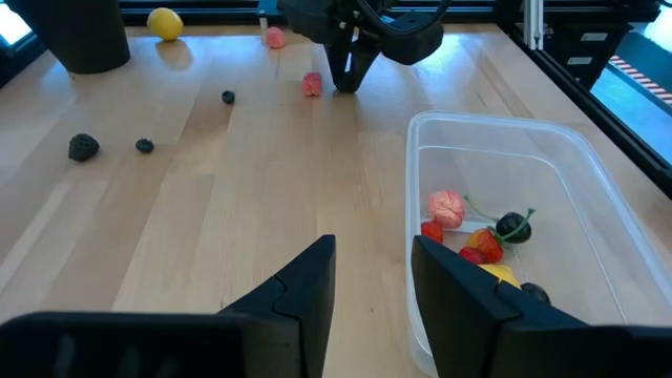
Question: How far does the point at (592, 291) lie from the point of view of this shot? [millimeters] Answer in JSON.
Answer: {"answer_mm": 251}

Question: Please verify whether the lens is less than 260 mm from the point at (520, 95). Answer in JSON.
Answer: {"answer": false}

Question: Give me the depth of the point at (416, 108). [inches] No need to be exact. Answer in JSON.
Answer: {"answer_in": 16}

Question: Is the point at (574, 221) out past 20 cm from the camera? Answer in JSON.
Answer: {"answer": true}

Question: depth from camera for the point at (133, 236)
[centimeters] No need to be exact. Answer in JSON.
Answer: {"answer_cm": 28}

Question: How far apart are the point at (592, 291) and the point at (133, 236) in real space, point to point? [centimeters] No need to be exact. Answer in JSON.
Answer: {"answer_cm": 36}

